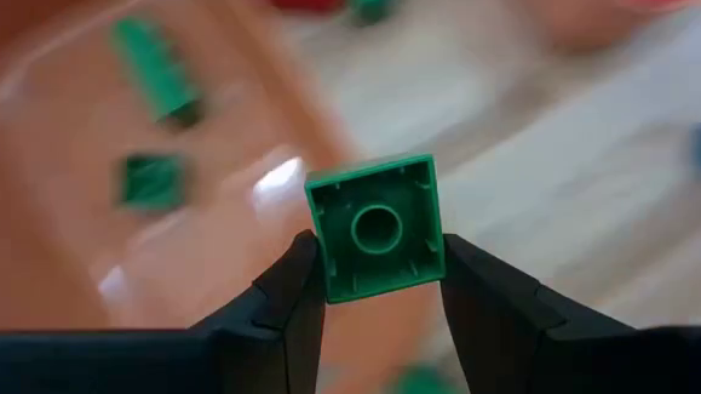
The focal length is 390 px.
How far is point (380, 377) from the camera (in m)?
0.251
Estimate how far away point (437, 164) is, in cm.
27.1
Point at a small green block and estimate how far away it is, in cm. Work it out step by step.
Pixel: (373, 204)
Opposite edges: (367, 163), (390, 290)
Span in the image = √((390 - 367)² + (290 - 163)²) = 129 px
Actual span ≈ 3.2 cm
Depth = focal length × actual span / span in the image = 390 × 3.2 / 129 = 9.7 cm
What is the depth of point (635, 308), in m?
0.270
